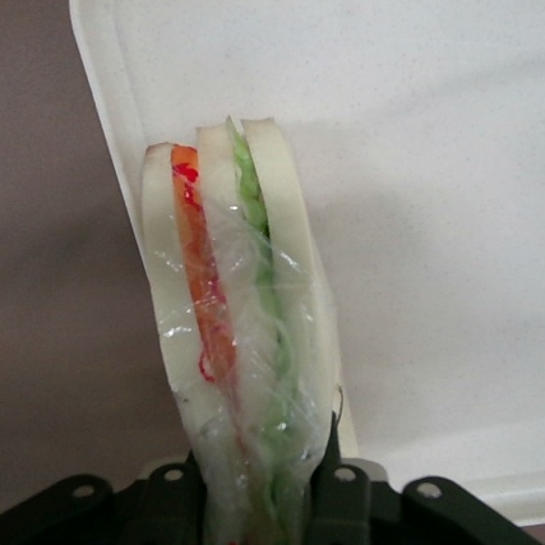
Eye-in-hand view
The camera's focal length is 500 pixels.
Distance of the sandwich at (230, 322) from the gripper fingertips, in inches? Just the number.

2.3

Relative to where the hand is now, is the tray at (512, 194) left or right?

right

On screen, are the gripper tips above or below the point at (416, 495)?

above

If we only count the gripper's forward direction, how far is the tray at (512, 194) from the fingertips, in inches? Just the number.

1.5

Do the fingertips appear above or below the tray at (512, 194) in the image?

below

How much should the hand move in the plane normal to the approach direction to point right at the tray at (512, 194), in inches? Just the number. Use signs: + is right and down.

[3.5, -3.1]

